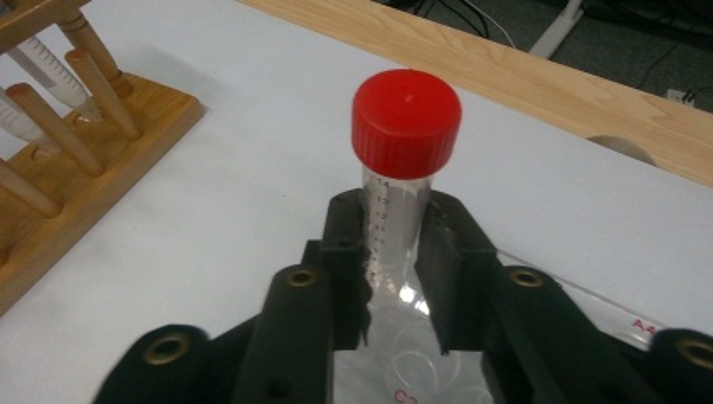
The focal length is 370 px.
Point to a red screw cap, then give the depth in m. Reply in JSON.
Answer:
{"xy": [407, 123], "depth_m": 0.057}

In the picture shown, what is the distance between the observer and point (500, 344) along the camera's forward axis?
2.79 inches

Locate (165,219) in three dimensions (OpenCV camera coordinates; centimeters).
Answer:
(-10.7, 1.0, 20.5)

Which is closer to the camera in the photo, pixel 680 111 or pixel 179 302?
pixel 179 302

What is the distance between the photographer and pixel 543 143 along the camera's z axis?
0.748 feet

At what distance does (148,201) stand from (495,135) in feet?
0.704

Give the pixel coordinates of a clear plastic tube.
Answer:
(396, 209)

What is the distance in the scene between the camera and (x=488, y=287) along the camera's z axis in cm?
7.5

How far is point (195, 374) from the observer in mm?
54

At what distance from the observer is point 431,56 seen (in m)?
0.312

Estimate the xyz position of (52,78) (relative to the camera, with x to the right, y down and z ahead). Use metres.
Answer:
(-0.166, -0.067, 0.198)

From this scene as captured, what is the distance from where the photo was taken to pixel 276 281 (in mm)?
70

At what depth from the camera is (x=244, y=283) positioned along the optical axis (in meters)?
0.183

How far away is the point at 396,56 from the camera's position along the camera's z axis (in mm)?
314

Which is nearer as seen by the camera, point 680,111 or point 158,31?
point 680,111

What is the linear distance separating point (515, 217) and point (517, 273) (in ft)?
0.454

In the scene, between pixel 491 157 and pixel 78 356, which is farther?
pixel 491 157

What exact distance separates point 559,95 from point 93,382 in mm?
339
